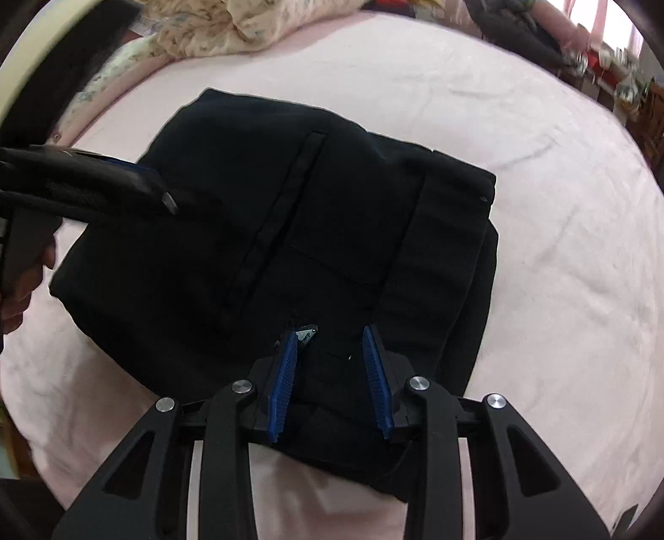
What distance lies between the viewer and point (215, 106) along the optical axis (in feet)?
0.535

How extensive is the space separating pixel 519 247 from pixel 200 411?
0.228 m

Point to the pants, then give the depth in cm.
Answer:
[288, 206], 13.4 cm

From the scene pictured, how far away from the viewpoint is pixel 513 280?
158mm

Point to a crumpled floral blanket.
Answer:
(230, 29)

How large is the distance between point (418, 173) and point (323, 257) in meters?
0.070

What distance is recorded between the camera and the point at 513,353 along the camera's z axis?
0.440ft

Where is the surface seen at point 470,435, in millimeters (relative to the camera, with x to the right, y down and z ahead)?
(44, 52, 61)

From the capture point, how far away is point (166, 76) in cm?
39.1

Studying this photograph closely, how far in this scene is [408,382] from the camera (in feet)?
0.241

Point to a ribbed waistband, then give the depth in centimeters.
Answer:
(440, 249), 12.0 centimeters

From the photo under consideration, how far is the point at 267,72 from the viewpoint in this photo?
1.062 ft

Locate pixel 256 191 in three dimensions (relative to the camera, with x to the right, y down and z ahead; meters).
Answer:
(-0.042, -0.044, 0.136)

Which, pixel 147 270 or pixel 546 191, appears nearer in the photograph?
pixel 147 270

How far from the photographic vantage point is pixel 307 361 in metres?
0.120

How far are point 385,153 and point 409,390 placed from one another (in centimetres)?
12.8

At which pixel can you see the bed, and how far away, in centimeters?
[542,292], 15.1 centimeters

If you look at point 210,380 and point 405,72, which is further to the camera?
point 405,72

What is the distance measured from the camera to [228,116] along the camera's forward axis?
153 millimetres

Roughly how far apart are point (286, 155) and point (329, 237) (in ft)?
0.181

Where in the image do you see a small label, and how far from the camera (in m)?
(307, 331), 0.123 m

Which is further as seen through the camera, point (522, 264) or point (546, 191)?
point (546, 191)
